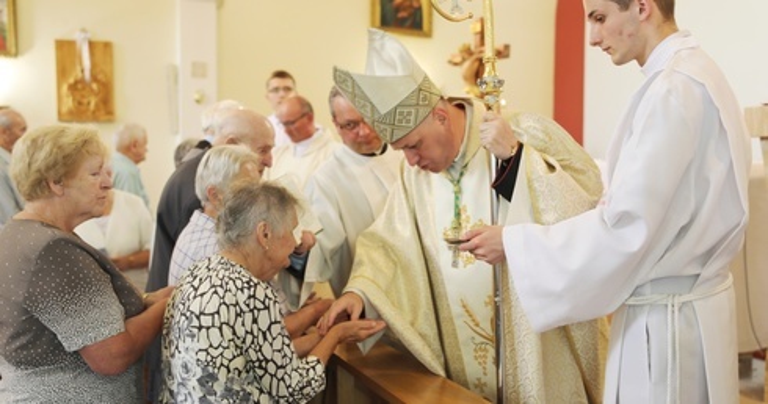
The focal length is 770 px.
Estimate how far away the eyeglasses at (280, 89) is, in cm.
681.1
